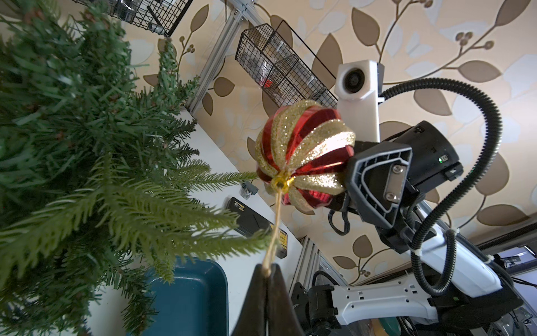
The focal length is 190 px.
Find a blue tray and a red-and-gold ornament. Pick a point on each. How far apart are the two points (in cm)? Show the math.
Blue tray: at (191, 302), depth ≈ 38.8 cm
Red-and-gold ornament: at (304, 142), depth ≈ 13.0 cm
Offset in the image plane ≈ 33.5 cm
Depth offset = 38.8 - 13.0 = 25.8 cm
Distance = √(offset in the image plane² + depth offset²) = √(33.5² + 25.8²) = 42.3 cm
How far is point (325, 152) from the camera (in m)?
0.133
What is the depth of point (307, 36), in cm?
58.6
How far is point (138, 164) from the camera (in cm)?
13.8
